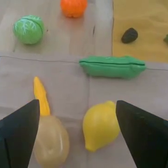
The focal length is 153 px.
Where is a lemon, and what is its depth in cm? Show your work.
Pixel: (101, 126)
Edges: (96, 104), (103, 146)
Apparent size = √((103 - 96)² + (146 - 104)²) = 43 px
Physical size ≈ 4.8 cm
Depth = focal length · physical size / apparent size = 153 · 4.8 / 43 = 17.1 cm
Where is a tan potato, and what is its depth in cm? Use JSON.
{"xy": [51, 140], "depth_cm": 16.1}
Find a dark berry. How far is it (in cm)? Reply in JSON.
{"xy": [130, 34], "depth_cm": 26.2}
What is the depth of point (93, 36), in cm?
28.1
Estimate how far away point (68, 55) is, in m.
0.258
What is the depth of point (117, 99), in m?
0.218
